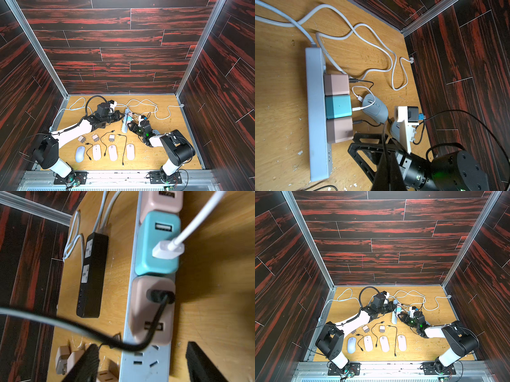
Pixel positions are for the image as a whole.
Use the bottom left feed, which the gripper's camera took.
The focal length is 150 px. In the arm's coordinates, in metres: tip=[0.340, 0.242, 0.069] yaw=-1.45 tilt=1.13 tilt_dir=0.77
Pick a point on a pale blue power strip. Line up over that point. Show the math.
Pale blue power strip: pixel (146, 374)
Going straight down, the gripper lands at: (197, 343)
Error right in the image ≈ -0.037 m
Error up in the image ≈ -0.025 m
Image right, in the arm's axes = (cos(yaw), sin(yaw)) = (cos(-1.45), sin(-1.45)) = (0.121, -0.993)
Image up, in the arm's axes = (-sin(yaw), cos(yaw)) = (0.993, 0.121)
Move = error right × image right + error up × image up = -0.037 × (0.121, -0.993) + (-0.025) × (0.993, 0.121) = (-0.029, 0.034) m
New position = tip + move = (0.340, 0.242) + (-0.029, 0.034) = (0.311, 0.276) m
Distance to move = √((-0.029)² + 0.034²) = 0.045 m
Lined up already (within 0.02 m)? 0.045 ≥ 0.02, so no
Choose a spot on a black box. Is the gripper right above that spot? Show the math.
Black box: pixel (93, 275)
Going straight down, the gripper lands at: (197, 343)
Error right in the image ≈ -0.192 m
Error up in the image ≈ 0.095 m
Image right, in the arm's axes = (cos(yaw), sin(yaw)) = (cos(-1.45), sin(-1.45)) = (0.121, -0.993)
Image up, in the arm's axes = (-sin(yaw), cos(yaw)) = (0.993, 0.121)
Move = error right × image right + error up × image up = -0.192 × (0.121, -0.993) + 0.095 × (0.993, 0.121) = (0.071, 0.202) m
New position = tip + move = (0.340, 0.242) + (0.071, 0.202) = (0.411, 0.444) m
Distance to move = √(0.071² + 0.202²) = 0.214 m
Lined up (within 0.02 m)? 0.214 ≥ 0.02, so no
